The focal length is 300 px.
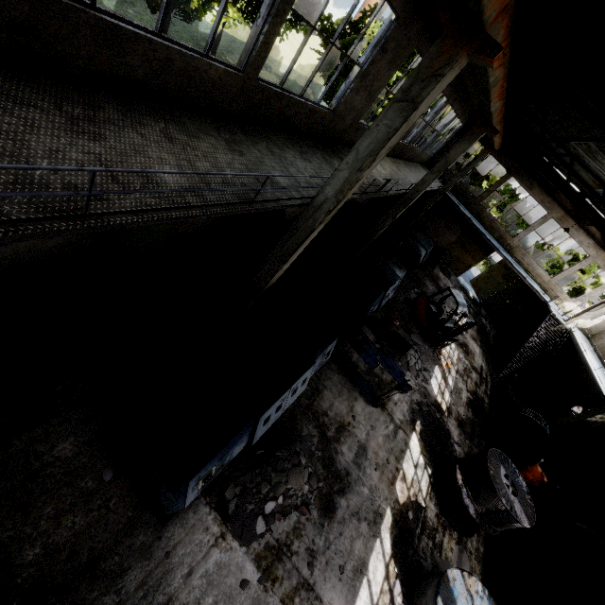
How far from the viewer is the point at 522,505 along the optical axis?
9000 mm

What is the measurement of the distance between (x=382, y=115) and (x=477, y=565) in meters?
12.3

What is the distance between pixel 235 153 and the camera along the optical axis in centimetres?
592

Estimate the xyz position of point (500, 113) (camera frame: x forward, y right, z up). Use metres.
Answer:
(10.66, 6.98, 6.65)

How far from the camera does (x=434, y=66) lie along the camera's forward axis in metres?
4.73

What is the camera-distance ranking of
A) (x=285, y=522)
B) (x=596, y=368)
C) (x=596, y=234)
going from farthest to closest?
(x=596, y=234), (x=596, y=368), (x=285, y=522)

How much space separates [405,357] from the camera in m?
13.0

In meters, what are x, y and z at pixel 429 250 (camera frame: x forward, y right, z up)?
(19.23, 8.08, 3.34)

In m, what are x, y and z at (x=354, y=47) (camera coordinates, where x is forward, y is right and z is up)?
(7.59, 1.29, 6.39)

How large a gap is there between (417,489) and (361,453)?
91.4 inches

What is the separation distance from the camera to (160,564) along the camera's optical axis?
4969 mm

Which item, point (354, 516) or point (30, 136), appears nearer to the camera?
point (30, 136)

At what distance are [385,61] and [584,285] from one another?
44.7m

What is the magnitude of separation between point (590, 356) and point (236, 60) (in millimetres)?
34216

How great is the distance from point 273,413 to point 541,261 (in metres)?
50.6

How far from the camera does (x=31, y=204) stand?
2844mm

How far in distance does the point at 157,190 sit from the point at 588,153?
58.0 feet

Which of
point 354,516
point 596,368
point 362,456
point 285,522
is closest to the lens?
point 285,522

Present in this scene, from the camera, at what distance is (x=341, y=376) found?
10.2 meters

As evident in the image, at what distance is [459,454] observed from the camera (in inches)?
461

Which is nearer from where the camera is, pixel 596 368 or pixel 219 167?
pixel 219 167

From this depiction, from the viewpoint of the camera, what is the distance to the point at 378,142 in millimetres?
5484

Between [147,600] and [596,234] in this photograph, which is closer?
[147,600]
